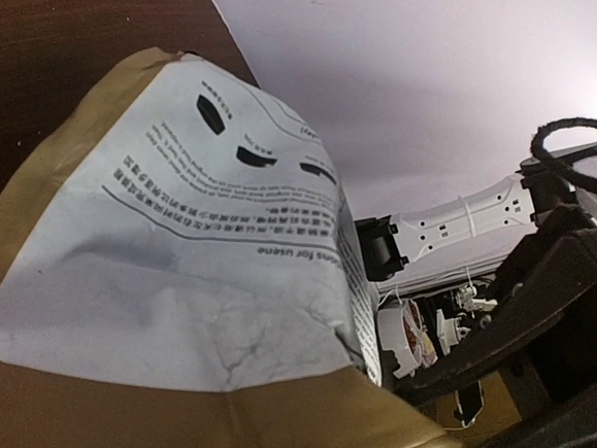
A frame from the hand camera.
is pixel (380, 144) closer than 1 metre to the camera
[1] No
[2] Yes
2
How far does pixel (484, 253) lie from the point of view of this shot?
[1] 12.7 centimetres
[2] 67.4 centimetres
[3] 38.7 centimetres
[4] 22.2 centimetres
2
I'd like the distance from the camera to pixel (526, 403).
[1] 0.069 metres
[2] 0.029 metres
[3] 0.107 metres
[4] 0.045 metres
3
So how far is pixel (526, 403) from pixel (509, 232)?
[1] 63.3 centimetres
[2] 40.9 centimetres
1
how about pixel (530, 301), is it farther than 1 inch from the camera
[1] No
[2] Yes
2
